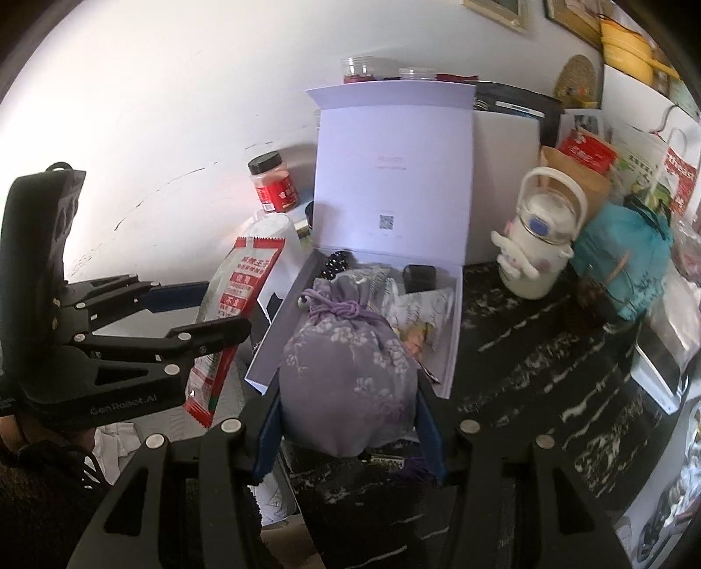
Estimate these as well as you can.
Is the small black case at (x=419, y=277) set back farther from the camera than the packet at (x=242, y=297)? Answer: Yes
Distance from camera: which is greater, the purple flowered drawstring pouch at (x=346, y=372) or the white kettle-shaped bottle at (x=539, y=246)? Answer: The white kettle-shaped bottle
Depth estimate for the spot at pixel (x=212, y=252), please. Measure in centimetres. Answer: 53.1 cm
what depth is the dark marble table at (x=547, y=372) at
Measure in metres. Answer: 0.285 m
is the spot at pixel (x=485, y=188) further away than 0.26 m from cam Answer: Yes
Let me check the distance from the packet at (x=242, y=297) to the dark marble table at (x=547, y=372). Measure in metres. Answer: 0.376 m
